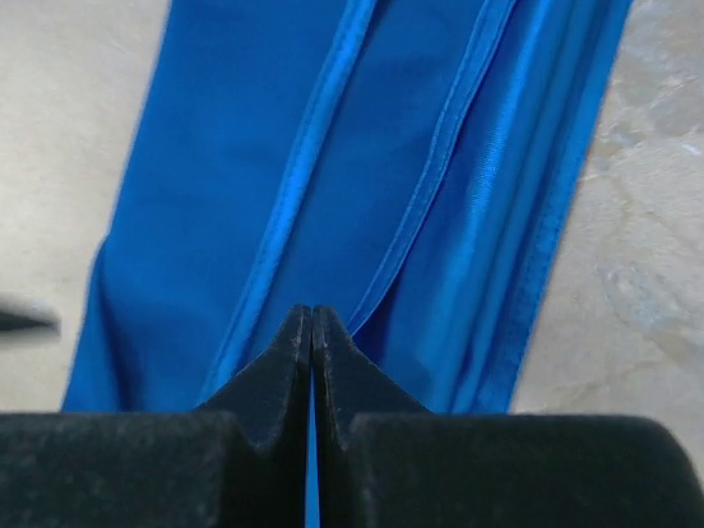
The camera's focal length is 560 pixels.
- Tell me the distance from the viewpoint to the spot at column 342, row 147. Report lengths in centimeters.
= 18.7
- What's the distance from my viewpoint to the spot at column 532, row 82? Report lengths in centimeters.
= 16.0
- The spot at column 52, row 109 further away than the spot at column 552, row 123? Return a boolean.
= true
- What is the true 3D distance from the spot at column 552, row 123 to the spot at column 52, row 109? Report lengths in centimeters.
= 20.1
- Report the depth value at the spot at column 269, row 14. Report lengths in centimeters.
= 18.9
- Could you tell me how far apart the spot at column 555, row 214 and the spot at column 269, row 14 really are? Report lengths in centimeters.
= 11.6
